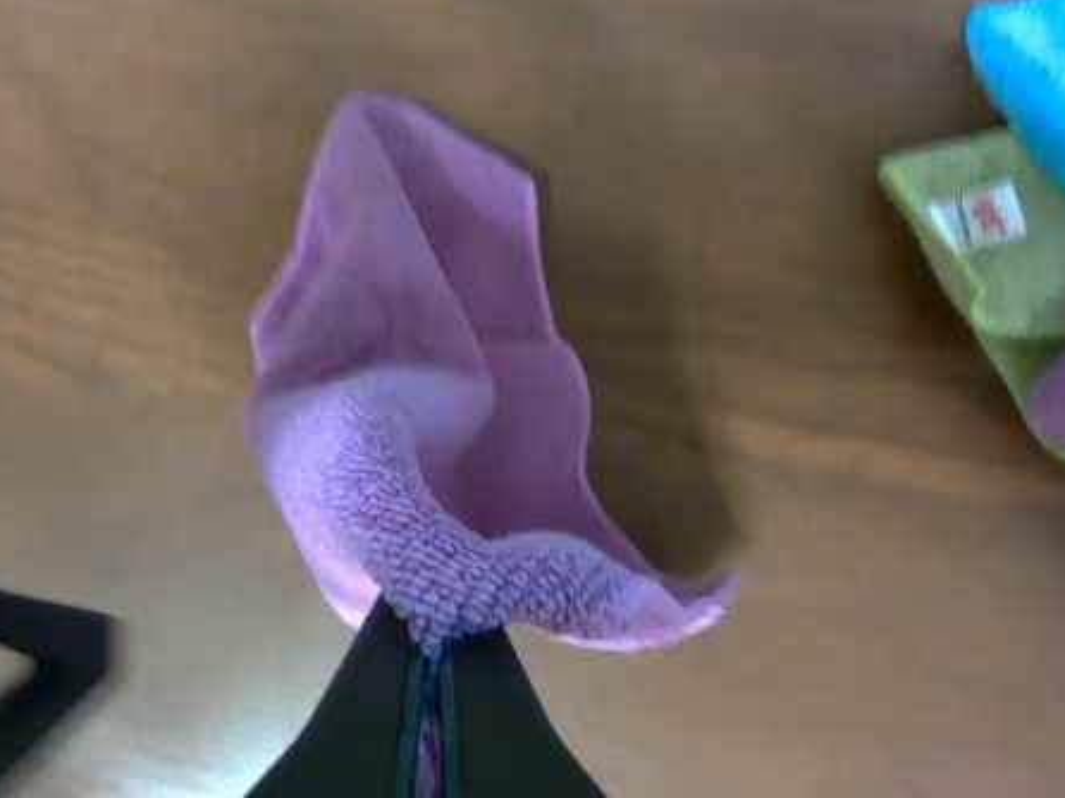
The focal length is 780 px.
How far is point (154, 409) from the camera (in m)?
0.332
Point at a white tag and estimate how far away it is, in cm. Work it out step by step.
Position in the image: (977, 221)
Opposite edges: (940, 231), (1020, 208)
Size in the image = √((1020 − 940)² + (231 − 208)²) = 83 px
True size ≈ 3.1 cm
Depth = focal length × true size ÷ size in the image = 780 × 3.1 ÷ 83 = 29.1 cm
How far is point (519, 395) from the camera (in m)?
0.306
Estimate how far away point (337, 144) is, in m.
0.336
